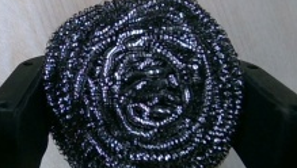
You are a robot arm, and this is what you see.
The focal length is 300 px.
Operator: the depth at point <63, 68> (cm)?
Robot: 6.7 centimeters
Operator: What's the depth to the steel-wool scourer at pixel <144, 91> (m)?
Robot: 0.064 meters
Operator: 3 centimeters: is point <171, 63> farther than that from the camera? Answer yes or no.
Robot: Yes
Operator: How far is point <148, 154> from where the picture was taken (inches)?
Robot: 2.6 inches
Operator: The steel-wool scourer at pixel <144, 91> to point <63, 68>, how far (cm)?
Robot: 2.0 centimeters
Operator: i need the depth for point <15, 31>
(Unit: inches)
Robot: 4.7 inches
